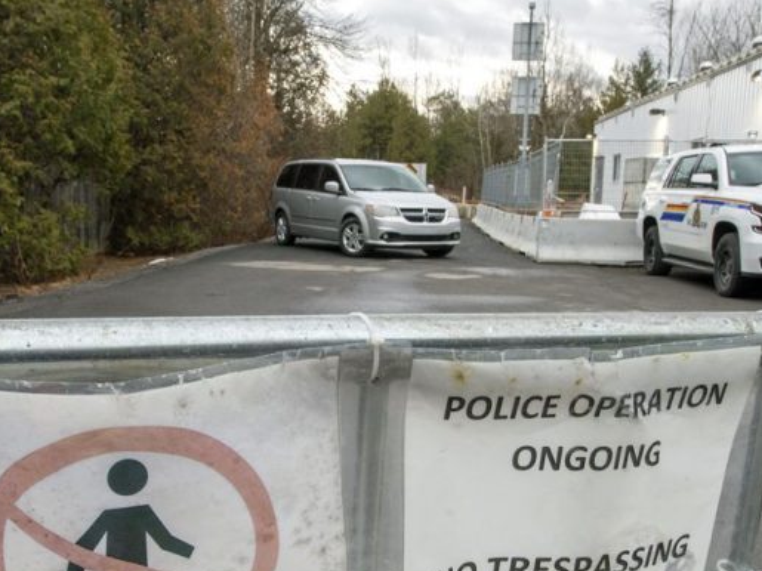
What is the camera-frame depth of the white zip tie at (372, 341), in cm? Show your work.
Edges: (355, 311), (375, 381)
Physical size parallel to the image plane ≈ 10.2 cm
Apparent size = sqrt((375 - 355)^2 + (381 - 311)^2) = 73 px
Focal length ≈ 860 px
Depth = focal length * physical size / apparent size = 860 * 10.2 / 73 = 120.2 cm
